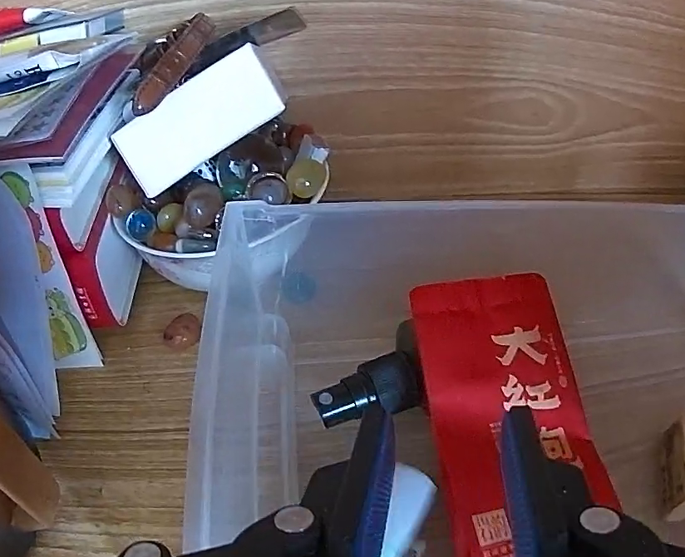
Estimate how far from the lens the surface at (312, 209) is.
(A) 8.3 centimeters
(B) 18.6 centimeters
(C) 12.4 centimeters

(B)

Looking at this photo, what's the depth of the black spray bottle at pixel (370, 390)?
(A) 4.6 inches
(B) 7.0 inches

(B)

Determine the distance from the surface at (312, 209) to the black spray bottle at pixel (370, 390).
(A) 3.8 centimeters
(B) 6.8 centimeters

(B)

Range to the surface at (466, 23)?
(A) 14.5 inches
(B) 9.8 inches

(B)

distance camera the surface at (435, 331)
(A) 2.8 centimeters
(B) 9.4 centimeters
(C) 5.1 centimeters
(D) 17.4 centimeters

(D)

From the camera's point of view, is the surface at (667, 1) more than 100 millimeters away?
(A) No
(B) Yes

(B)

